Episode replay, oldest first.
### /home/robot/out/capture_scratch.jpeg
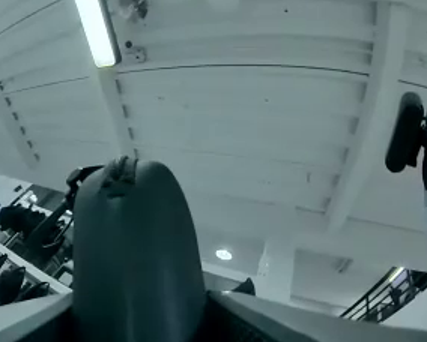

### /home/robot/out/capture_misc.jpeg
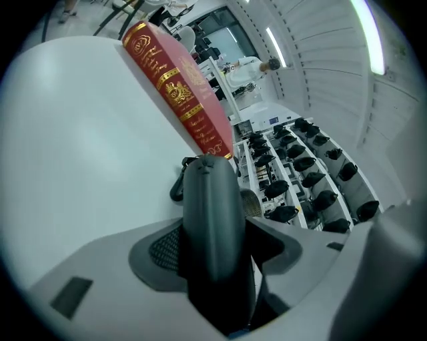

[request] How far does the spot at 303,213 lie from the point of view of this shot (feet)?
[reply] 2.5
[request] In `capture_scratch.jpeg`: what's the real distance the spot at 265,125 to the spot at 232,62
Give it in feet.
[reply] 1.7
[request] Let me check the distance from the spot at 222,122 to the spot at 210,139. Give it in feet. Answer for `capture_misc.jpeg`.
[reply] 0.2
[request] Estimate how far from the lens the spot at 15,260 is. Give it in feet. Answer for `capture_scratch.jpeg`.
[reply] 3.4
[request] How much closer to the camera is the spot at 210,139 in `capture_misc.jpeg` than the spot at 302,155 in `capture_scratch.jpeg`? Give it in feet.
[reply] 5.5
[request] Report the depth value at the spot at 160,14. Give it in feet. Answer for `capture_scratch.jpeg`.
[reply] 4.6
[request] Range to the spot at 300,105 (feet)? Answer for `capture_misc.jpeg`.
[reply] 7.7
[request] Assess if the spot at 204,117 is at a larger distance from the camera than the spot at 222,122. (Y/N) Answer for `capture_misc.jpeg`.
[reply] N
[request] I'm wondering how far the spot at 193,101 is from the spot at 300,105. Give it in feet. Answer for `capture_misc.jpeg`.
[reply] 13.3
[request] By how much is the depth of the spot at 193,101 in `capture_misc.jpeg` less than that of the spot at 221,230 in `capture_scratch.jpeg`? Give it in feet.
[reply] 6.3
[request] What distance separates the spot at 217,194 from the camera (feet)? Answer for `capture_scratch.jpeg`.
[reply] 7.6
